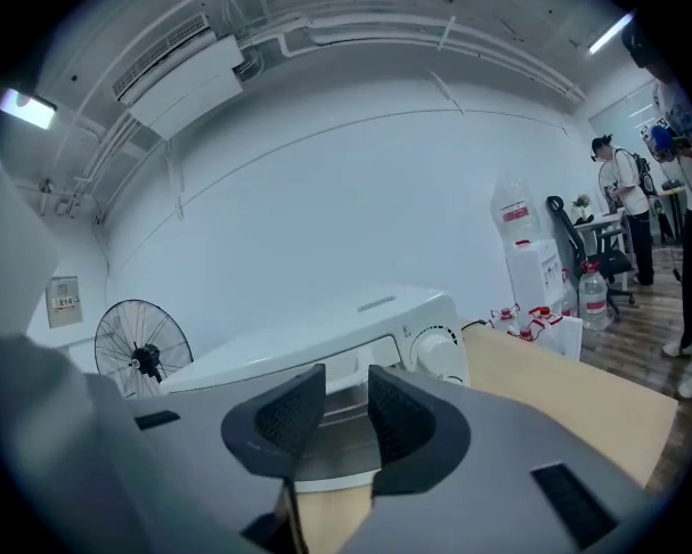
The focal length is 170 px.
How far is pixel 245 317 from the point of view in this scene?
41.81 inches

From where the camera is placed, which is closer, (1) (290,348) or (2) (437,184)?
(1) (290,348)

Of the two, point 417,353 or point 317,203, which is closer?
point 417,353

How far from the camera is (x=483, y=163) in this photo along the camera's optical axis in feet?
3.430

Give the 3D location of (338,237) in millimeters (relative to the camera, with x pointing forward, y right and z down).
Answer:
(1055, -49, -245)

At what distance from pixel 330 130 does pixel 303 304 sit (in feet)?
4.251

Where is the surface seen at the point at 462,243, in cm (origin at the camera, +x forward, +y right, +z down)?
(104.5, 79.8, -23.4)

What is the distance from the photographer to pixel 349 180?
3.488 ft

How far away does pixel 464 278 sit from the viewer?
3.424ft

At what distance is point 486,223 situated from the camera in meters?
1.044

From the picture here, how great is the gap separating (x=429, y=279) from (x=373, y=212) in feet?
1.837

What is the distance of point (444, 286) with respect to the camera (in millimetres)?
1045

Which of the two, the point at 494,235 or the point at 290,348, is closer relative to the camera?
the point at 290,348

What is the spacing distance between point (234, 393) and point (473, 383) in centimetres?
45.2

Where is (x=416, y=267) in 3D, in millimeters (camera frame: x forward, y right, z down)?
(1046, 448, -62)

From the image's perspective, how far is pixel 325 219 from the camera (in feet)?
3.473

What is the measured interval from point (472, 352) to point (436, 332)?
40.0cm

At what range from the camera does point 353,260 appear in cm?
105.1

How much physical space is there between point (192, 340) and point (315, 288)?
1.149 m

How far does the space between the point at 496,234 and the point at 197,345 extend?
2489 mm

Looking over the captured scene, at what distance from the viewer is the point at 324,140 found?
1.077m
